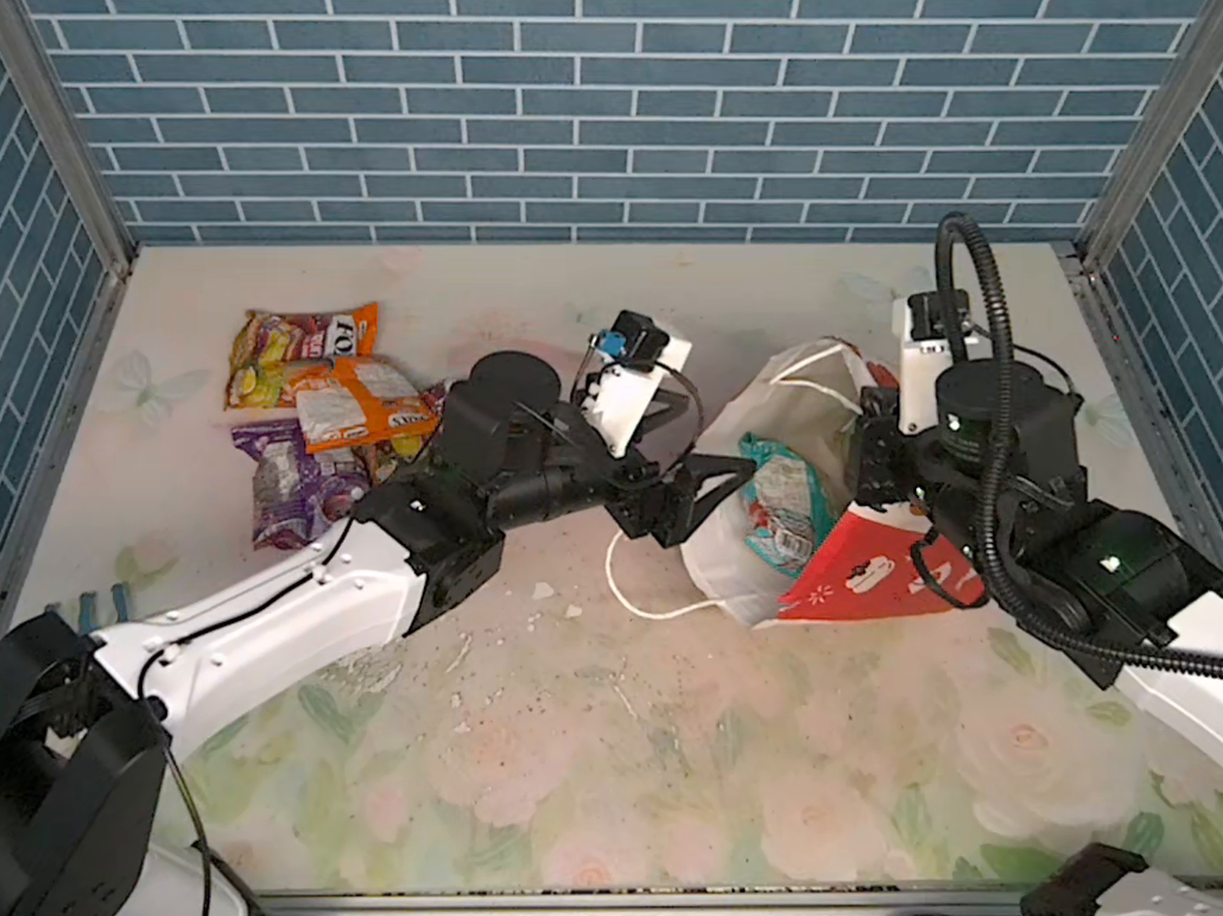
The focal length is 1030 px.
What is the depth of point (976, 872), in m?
0.804
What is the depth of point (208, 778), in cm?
85.0
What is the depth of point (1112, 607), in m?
0.511
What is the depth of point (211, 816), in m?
0.834
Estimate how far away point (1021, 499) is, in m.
0.549
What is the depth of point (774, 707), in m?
0.894
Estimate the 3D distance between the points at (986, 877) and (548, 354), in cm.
63.5
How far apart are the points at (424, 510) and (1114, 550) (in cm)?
38.7
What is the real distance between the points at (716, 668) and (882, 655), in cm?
15.0
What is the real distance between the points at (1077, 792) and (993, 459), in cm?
45.8
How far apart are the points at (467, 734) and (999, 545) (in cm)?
50.8
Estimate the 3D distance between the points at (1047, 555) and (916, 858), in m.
0.394
